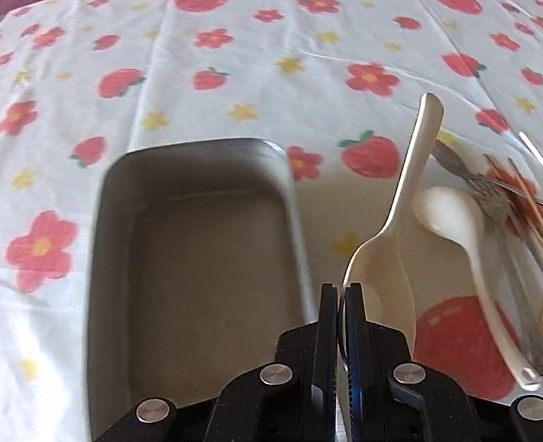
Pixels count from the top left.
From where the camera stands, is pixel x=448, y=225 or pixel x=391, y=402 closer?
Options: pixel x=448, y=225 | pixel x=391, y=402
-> pixel x=391, y=402
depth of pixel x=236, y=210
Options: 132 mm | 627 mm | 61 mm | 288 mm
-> 288 mm
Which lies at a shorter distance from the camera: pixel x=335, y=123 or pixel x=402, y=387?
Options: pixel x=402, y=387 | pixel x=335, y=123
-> pixel x=402, y=387
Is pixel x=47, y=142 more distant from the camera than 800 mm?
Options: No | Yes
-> No
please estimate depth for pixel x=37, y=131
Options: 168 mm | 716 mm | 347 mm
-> 347 mm
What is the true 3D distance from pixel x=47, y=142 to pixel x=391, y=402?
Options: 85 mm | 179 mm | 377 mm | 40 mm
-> 377 mm
